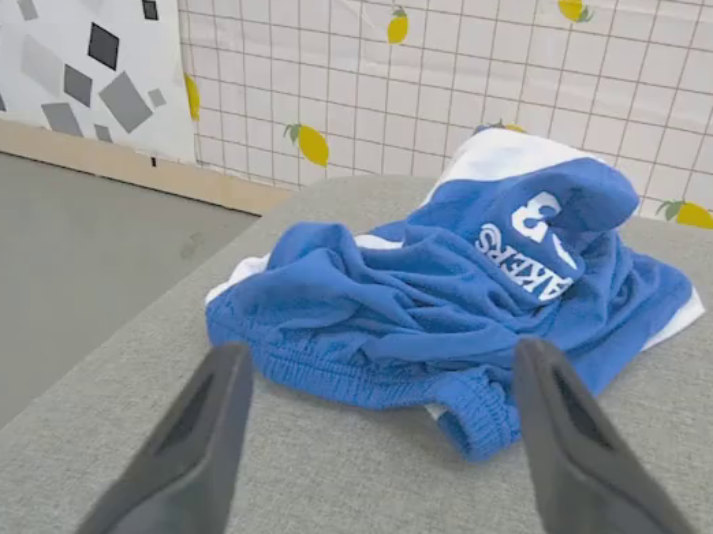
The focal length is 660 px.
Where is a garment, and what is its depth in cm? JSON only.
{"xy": [379, 317], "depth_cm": 27.5}
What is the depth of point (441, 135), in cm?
99.3
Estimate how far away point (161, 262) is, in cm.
108.9
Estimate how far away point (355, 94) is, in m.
1.015
